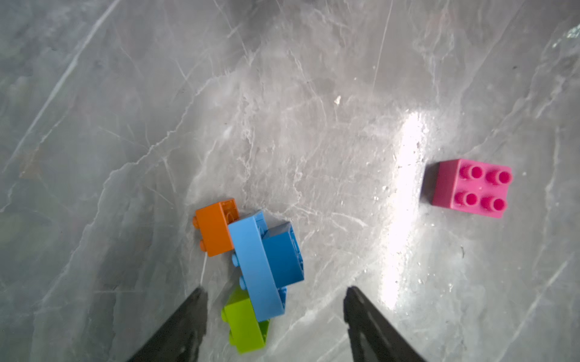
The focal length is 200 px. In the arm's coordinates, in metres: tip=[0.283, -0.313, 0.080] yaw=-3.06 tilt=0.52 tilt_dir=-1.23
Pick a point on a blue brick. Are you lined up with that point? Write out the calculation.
Blue brick: at (248, 229)
Spot straight below the gripper: (289, 265)
Error right in the picture ≈ -0.026 m
Error up in the picture ≈ 0.022 m
Picture right, in the arm's axes = (cos(yaw), sin(yaw)) = (cos(-3.06), sin(-3.06)) = (-0.997, -0.082)
Picture up, in the arm's axes = (-sin(yaw), cos(yaw)) = (0.082, -0.997)
Move = error right · picture right + error up · picture up = -0.026 · (-0.997, -0.082) + 0.022 · (0.082, -0.997) = (0.028, -0.020) m
Target = tip + move = (0.283, -0.313) + (0.028, -0.020) = (0.311, -0.333) m
Distance to move = √(0.028² + (-0.020)²) = 0.034 m
Lined up (within 0.02 m)? 0.034 ≥ 0.02, so no
